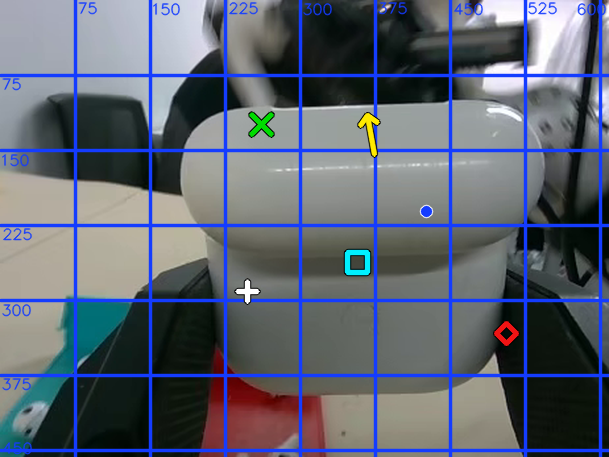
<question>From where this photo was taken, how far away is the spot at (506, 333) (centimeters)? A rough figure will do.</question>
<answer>The depth is 9 cm.</answer>
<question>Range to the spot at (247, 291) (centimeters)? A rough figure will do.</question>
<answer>Roughly 8 cm from the viewpoint.</answer>
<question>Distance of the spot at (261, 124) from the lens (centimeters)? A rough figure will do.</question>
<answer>Roughly 8 cm from the viewpoint.</answer>
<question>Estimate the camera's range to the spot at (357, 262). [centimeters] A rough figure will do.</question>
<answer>Looks like 8 cm.</answer>
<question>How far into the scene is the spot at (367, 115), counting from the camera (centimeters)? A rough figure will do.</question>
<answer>It's 8 cm away.</answer>
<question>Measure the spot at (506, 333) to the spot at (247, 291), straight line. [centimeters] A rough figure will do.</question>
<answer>It comes to 4 cm.</answer>
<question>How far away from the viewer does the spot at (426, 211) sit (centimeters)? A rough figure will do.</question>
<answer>Close to 8 cm.</answer>
